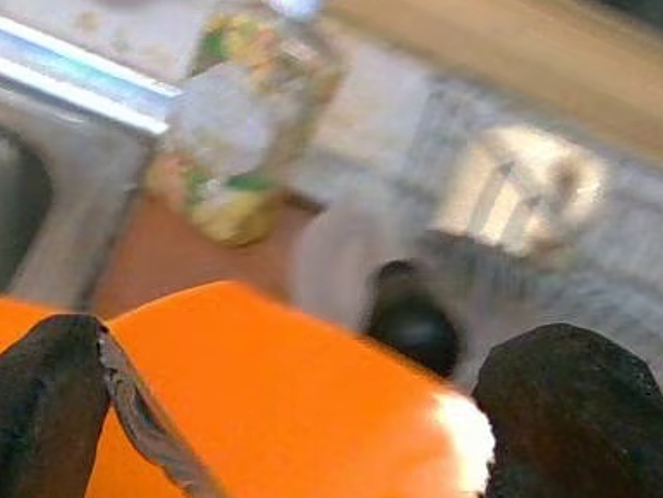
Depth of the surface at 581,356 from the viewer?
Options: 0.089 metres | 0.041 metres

0.089 metres

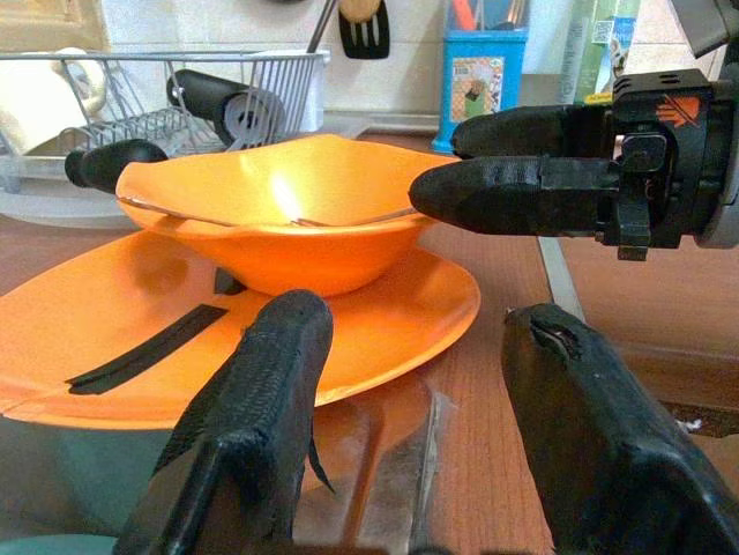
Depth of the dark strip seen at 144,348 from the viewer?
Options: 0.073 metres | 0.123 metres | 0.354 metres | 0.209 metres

0.209 metres

